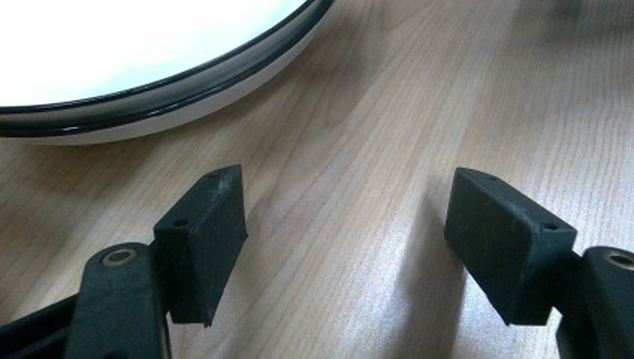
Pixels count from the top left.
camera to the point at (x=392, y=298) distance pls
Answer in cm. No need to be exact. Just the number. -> 10
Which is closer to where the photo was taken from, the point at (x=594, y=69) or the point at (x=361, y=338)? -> point at (x=361, y=338)
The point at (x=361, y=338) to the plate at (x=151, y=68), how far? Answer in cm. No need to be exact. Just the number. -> 12
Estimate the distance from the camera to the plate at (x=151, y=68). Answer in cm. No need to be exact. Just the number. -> 12
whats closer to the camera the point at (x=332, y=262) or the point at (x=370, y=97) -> point at (x=332, y=262)
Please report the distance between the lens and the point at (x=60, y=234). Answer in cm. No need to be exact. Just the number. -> 10
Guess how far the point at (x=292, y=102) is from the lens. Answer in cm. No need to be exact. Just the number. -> 13
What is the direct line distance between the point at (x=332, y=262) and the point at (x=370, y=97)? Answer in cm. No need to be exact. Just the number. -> 7
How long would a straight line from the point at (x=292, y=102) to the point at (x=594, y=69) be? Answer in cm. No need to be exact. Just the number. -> 13
